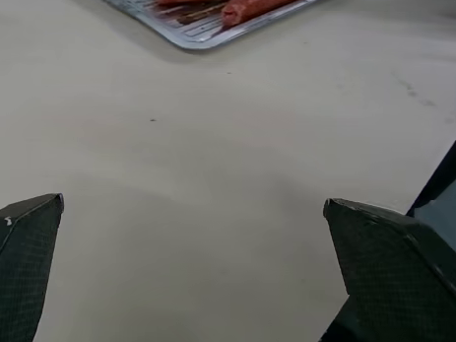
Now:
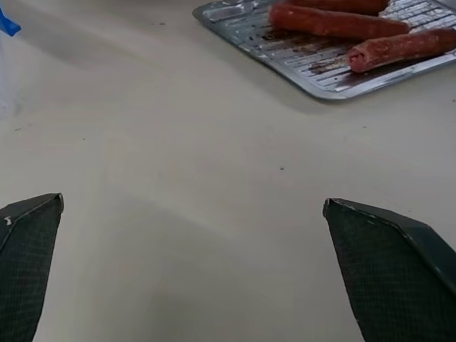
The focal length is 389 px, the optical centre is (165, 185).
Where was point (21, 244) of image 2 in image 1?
on the gripper
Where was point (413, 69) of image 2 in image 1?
[270, 15]
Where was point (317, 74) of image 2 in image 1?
[184, 25]
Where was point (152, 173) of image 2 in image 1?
[18, 140]
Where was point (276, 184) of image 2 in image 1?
[144, 137]
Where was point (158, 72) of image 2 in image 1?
[20, 31]
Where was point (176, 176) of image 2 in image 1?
[44, 140]
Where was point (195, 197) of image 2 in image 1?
[64, 159]
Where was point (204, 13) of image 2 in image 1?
out of view
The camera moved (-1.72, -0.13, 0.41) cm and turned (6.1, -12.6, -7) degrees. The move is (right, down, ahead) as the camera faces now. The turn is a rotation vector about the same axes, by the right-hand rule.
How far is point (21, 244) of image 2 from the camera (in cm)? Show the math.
Match in image 1: it moves with the camera, so can't triangulate
Depth by eye ≈ 7.4 cm
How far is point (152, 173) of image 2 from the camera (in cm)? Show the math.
Match in image 1: (18, 140)
Lens distortion: small
With the camera's turn undone = (18, 140) rotated by (-6.1, 12.6, 7) degrees = (114, 172)
Shift in x = 114 - 152 = -38 px
Pixels from centre = 114 - 165 = -51 px
Depth = (focal length × move right - pixels from centre × move ahead) / shift = (389 × (-1.72) - (-51) × 0.41) / (-38) = (-669.08 - (-20.91)) / (-38) = -648.17 / (-38) = 17.1 cm
